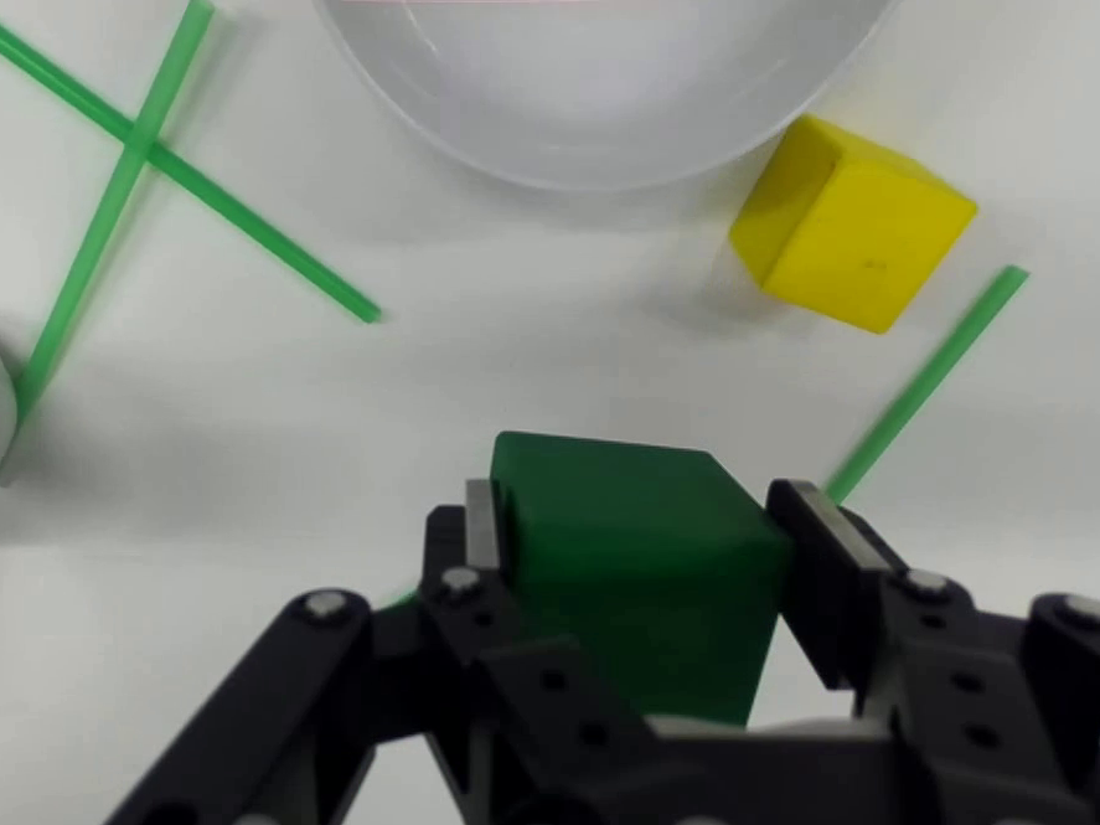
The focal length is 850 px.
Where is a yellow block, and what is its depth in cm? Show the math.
Location: (852, 221)
Edge pixels: (759, 180), (928, 277)
Size in the image = sqrt((928 - 759)^2 + (277 - 180)^2) = 195 px
Actual size: about 6.7 cm
Distance from the camera = focal length * actual size / size in the image = 850 * 6.7 / 195 = 29.2 cm
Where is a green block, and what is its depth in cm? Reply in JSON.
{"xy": [647, 550], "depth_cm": 15.0}
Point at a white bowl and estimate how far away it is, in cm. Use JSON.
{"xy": [593, 94], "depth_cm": 28.6}
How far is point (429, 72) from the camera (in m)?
0.26
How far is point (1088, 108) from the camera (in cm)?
29.7
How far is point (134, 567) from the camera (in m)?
0.43
